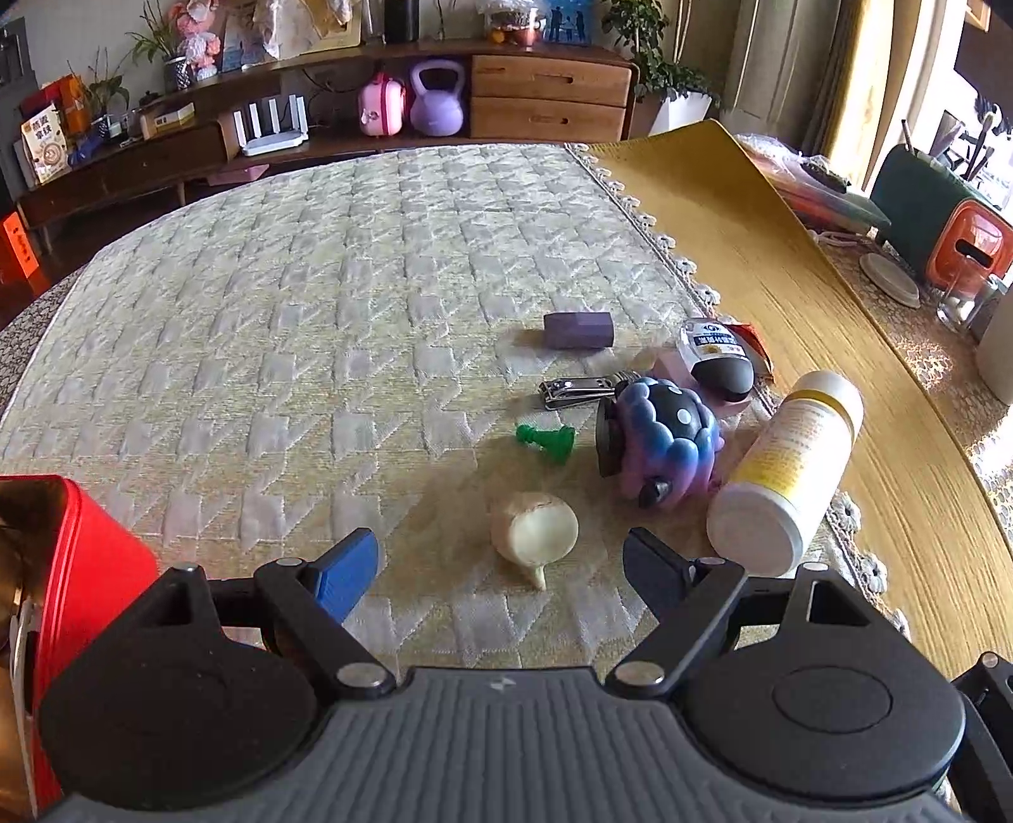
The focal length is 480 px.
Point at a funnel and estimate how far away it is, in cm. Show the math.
Position in the image: (534, 537)
Edges: (503, 501), (563, 557)
Size in the image = √((563 − 503)² + (557 − 501)²) = 82 px
True size ≈ 3.0 cm
Depth = focal length × true size ÷ size in the image = 480 × 3.0 ÷ 82 = 17.6 cm
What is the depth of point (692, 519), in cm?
19.2
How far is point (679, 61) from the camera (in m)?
1.20
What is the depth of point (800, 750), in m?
0.04
